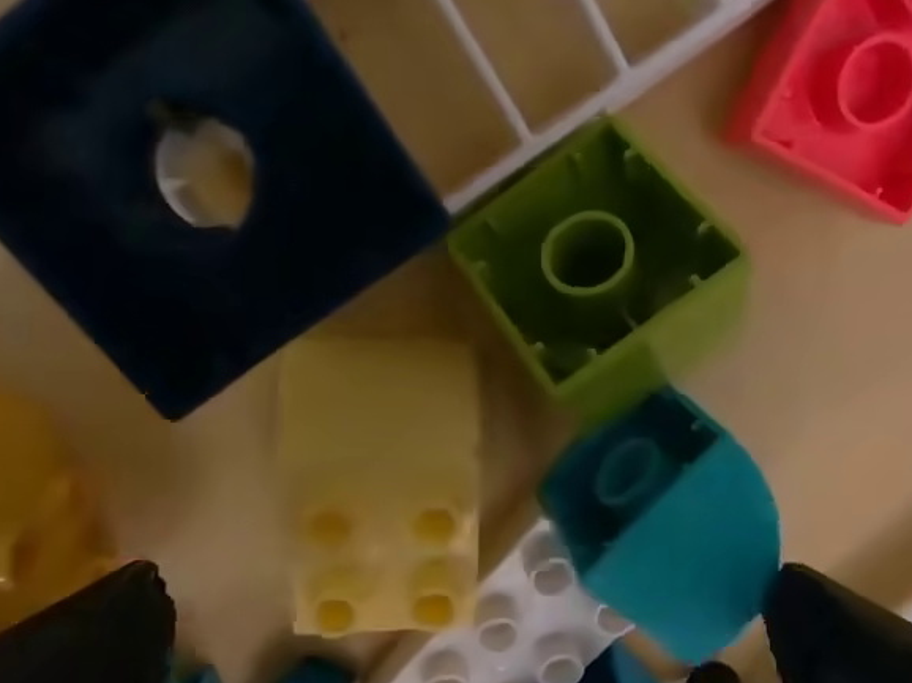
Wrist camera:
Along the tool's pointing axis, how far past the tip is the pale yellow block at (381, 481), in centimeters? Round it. 1 cm more.
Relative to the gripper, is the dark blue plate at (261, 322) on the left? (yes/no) Yes.
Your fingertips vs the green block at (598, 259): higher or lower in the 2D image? The fingertips are lower in the 2D image.
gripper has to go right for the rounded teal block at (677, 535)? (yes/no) Yes.
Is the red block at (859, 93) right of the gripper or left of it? I'd say right.
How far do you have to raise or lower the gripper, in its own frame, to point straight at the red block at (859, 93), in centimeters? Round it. Move the gripper 7 cm up.
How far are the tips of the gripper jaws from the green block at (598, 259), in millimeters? Close to 56 mm.
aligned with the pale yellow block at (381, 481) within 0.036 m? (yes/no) Yes.
